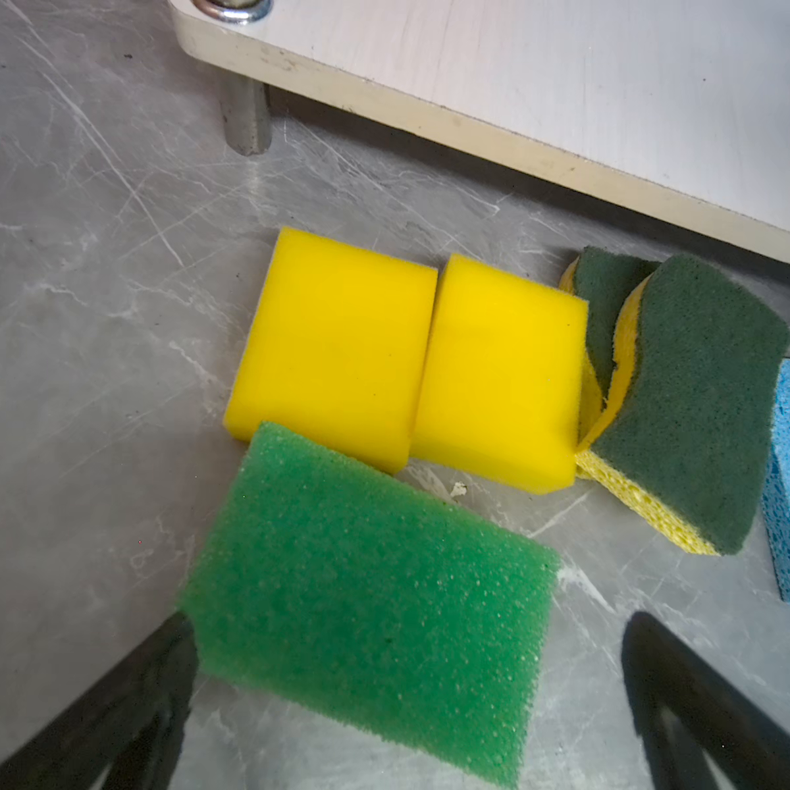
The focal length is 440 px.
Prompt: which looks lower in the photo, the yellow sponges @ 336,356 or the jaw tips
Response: the jaw tips

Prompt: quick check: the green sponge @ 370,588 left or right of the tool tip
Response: left

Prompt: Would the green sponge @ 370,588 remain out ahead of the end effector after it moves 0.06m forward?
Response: no

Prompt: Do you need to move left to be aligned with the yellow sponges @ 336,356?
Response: yes

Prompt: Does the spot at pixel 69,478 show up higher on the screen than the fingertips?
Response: yes

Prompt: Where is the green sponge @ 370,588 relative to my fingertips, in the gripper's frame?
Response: 0.012m left, 0.028m down, 0.038m forward

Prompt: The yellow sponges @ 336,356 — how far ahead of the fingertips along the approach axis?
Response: 0.104m

